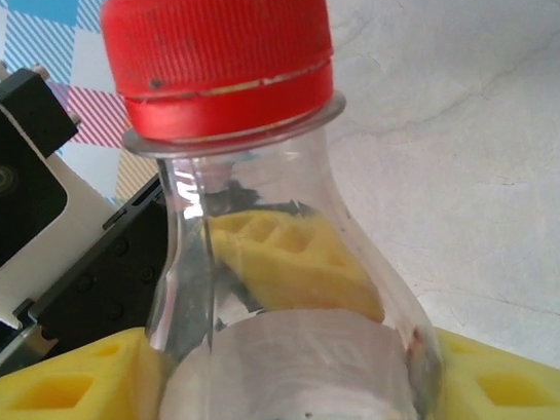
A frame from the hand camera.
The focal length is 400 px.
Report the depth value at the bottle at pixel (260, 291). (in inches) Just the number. 3
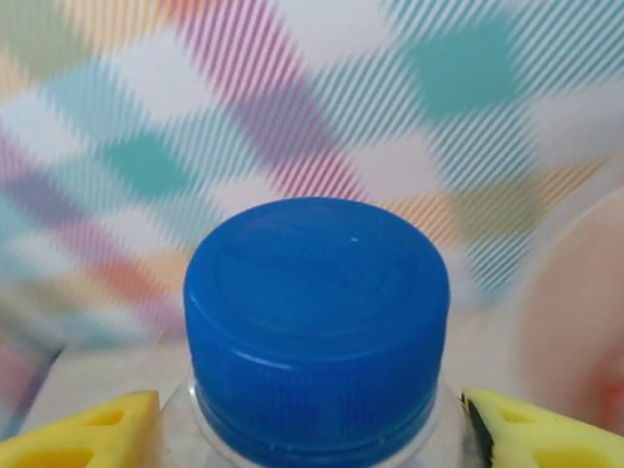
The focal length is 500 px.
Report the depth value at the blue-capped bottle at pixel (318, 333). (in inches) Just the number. 3
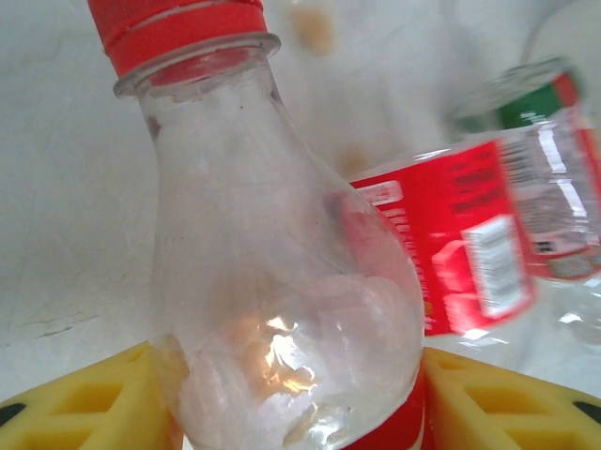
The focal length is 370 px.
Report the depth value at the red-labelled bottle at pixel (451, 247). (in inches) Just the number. 5
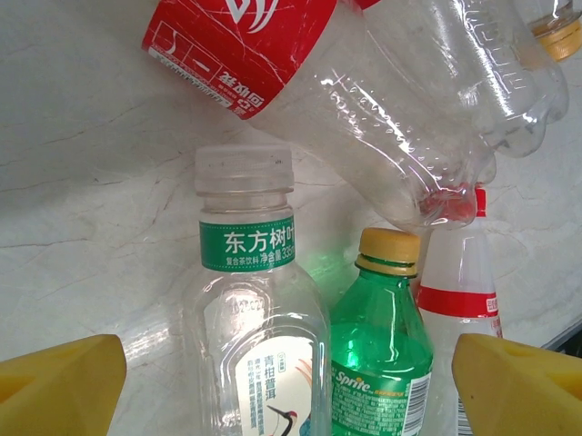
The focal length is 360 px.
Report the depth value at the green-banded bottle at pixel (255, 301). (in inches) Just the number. 5
